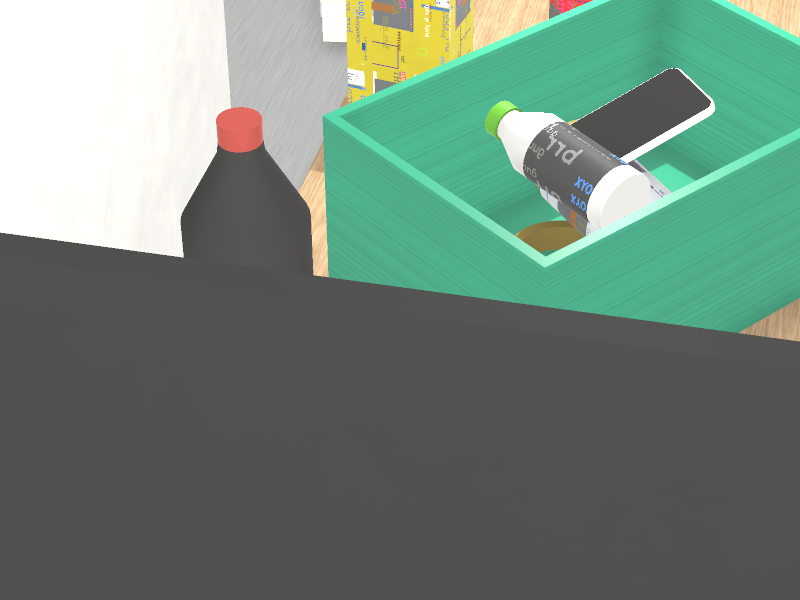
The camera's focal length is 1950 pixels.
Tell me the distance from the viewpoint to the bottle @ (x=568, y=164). 150 centimeters
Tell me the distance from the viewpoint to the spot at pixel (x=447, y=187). 166 centimeters
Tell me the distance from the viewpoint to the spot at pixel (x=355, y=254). 158 centimeters
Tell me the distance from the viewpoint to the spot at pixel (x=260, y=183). 128 centimeters
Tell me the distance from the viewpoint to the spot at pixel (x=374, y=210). 153 centimeters
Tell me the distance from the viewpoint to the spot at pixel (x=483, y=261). 143 centimeters
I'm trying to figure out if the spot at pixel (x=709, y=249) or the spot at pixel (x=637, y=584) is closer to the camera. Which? The spot at pixel (x=637, y=584)
